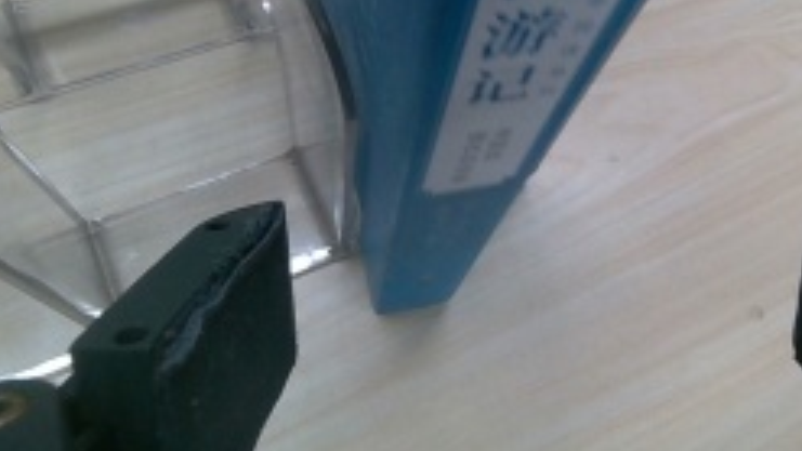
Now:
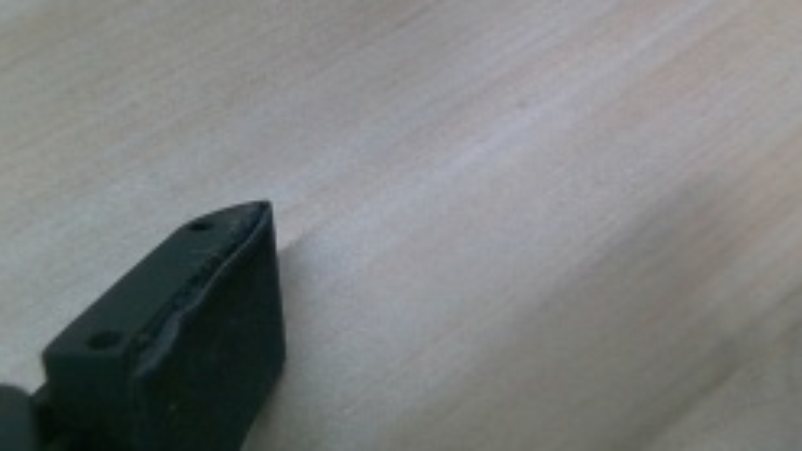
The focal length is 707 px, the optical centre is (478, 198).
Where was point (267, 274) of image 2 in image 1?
on the gripper
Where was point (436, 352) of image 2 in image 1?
out of view
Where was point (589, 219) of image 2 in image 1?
out of view
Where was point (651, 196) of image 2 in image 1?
out of view
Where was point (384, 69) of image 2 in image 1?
out of view
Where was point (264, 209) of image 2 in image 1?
on the gripper
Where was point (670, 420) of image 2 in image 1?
out of view
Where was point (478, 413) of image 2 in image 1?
out of view
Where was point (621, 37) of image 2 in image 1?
out of view
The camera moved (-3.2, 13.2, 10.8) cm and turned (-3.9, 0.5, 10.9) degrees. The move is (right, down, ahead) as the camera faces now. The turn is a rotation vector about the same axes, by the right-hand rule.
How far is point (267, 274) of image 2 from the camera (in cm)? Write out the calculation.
Match in image 1: it moves with the camera, so can't triangulate
Depth by eye ≈ 8.7 cm
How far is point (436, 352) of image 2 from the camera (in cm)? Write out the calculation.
Match in image 1: out of view, so can't triangulate
Depth by eye ≈ 10.8 cm
